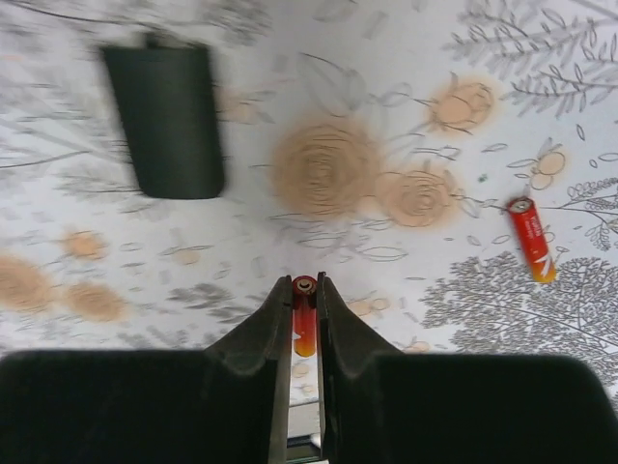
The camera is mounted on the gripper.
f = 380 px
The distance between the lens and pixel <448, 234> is 167 mm.
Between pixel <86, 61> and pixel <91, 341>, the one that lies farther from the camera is pixel <91, 341>.
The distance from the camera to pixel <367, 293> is 189 mm.
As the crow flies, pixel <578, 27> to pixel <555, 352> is 169 mm.
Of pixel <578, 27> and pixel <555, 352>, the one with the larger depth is pixel <555, 352>.
